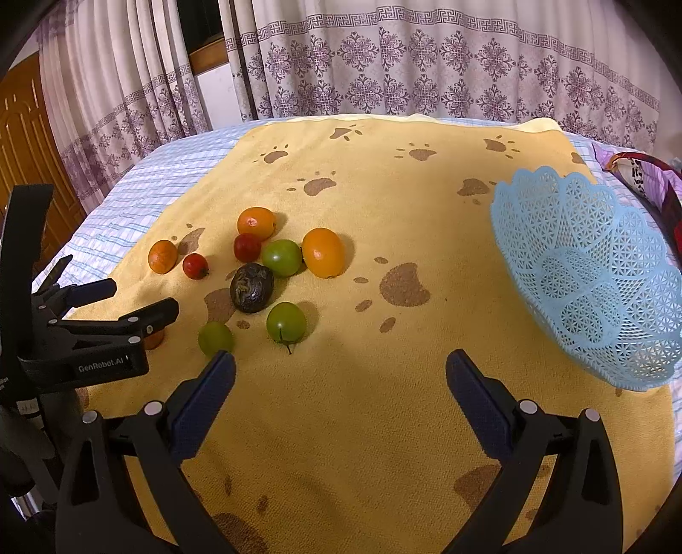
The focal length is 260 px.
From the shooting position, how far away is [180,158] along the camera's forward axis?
523 mm

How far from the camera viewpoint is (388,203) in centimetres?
26.8

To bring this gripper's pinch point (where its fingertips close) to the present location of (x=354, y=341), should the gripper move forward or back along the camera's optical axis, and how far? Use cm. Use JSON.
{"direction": "forward", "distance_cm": 4.4}

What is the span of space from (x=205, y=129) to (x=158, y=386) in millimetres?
1137

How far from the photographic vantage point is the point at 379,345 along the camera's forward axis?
0.548 ft

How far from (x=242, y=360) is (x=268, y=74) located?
858 millimetres

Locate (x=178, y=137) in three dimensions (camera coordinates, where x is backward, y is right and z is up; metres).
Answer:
(-0.851, -0.689, 0.615)

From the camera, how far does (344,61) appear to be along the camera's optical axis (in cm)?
60.9

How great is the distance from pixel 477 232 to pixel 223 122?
3.687 feet

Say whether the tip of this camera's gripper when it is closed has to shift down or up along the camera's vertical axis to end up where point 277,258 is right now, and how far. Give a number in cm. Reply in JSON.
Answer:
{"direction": "up", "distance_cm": 5.4}

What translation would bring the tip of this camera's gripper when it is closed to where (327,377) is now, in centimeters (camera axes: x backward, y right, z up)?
(-3.0, -0.8, -2.6)

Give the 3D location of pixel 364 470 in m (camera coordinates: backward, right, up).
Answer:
(-0.113, 0.014, -0.103)

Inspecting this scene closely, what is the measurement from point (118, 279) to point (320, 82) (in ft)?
2.445

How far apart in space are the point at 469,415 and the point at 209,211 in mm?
351

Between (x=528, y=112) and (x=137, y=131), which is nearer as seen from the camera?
(x=528, y=112)

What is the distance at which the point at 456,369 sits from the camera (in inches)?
3.66

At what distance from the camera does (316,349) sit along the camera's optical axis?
174 millimetres

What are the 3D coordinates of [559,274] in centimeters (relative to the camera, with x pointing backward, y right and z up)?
(-16.4, 18.9, 0.5)

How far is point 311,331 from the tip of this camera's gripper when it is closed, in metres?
0.059

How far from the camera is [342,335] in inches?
7.03

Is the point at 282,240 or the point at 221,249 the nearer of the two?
the point at 282,240

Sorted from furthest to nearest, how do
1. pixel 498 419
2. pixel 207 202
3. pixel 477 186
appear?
pixel 207 202 → pixel 477 186 → pixel 498 419

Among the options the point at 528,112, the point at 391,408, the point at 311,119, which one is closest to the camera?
the point at 391,408

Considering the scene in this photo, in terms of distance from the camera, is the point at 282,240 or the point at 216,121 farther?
the point at 216,121

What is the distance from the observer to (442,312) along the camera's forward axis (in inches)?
6.80

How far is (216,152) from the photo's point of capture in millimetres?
487

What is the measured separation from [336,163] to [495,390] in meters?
0.349
